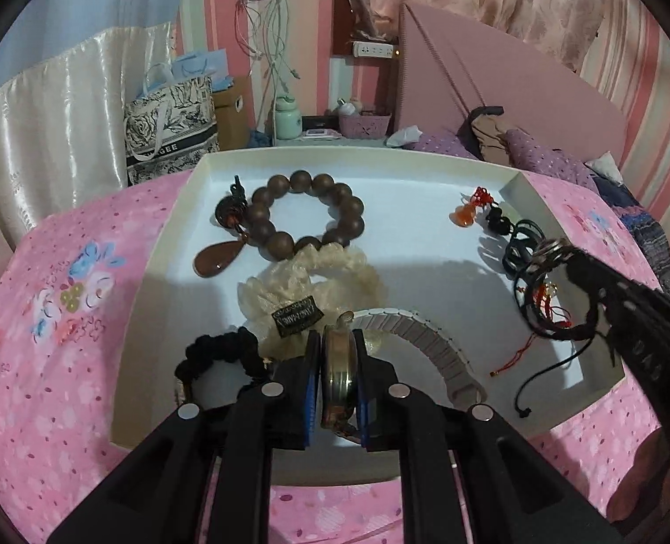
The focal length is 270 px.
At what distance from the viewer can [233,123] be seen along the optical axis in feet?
2.28

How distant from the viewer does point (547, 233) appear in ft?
0.66

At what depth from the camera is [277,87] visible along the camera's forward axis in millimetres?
819

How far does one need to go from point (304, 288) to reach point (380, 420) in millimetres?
89

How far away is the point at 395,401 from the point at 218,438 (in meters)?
0.05

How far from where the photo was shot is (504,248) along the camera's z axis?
0.683 feet

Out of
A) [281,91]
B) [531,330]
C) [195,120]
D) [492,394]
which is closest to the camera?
[492,394]

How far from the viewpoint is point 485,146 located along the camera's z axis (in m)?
0.81

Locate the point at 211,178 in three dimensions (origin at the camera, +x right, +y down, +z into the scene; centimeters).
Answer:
(-11.8, -8.8, 23.0)

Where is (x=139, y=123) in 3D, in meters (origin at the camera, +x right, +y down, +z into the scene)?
(-0.461, -0.351, 0.446)

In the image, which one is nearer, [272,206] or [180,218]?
[180,218]

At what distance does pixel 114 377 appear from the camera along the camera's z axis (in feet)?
0.40

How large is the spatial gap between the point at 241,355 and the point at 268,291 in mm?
37

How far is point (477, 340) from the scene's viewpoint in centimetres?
15.8

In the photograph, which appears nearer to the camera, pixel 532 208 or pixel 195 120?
pixel 532 208

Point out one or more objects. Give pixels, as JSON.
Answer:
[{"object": "metal bangle", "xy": [338, 379]}]

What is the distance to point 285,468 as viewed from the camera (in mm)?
109

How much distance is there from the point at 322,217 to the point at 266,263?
0.06 meters
